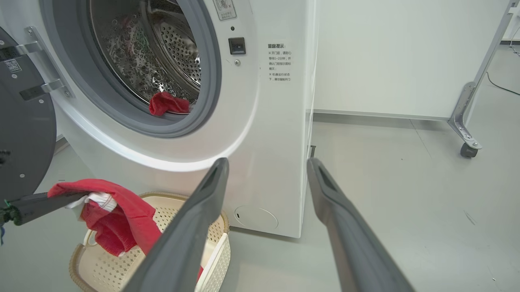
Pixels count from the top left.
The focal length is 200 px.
- To bring the black Chinese notice to the caster, is the motion to the right or to the left in the image?
- Right
- In image coordinates, is the washing machine @ (219,52) located right or left of the caster?
- Left
- Compared with the caster, is the black Chinese notice closer to the camera or farther from it?
- Closer
- Would carrying the washing machine @ (219,52) to the caster move it farther from the camera or closer to the camera?
- Farther
- With the gripper camera view in mind, would the black Chinese notice be narrower than 2in? Return a boolean.
- True
- To be placed on the black Chinese notice, does the caster have to go down or up in the frame?
- Up
